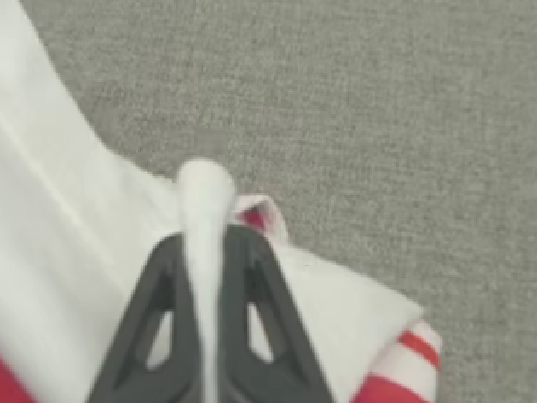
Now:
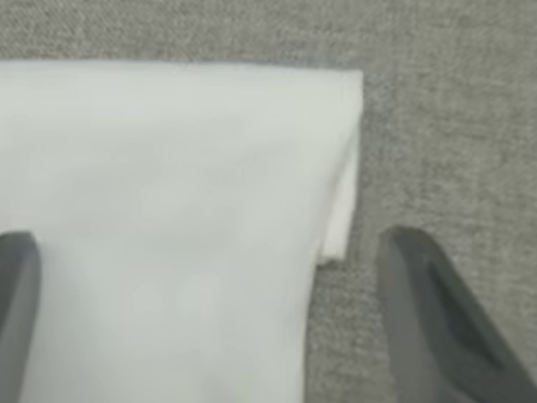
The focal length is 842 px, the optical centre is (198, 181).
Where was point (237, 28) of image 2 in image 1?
[308, 10]
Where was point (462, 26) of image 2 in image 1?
[454, 11]
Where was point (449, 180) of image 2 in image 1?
[454, 84]
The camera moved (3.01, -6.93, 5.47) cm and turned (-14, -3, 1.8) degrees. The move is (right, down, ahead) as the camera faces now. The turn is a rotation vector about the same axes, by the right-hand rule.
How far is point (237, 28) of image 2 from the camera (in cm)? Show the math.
In image 1: (308, 10)
Lens distortion: small
With the camera's turn undone = (308, 10) rotated by (14, 3, -1.8) degrees = (356, -227)
Shift in y = -227 − 28 = -255 px
Pixels from centre = -227 − 181 = -408 px
Depth = (focal length × move down − pixels from centre × move ahead) ÷ shift = (842 × (-6.93) − (-408) × 5.47) ÷ (-255) = (-5835.06 − (-2231.76)) ÷ (-255) = -3603.3 ÷ (-255) = 14.1 cm
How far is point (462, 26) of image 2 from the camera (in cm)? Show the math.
In image 1: (454, 11)
Lens distortion: small
With the camera's turn undone = (454, 11) rotated by (14, 3, -1.8) degrees = (519, -235)
Shift in y = -235 − 26 = -261 px
Pixels from centre = -235 − 181 = -416 px
Depth = (focal length × move down − pixels from centre × move ahead) ÷ shift = (842 × (-6.93) − (-416) × 5.47) ÷ (-261) = (-5835.06 − (-2275.52)) ÷ (-261) = -3559.54 ÷ (-261) = 13.6 cm
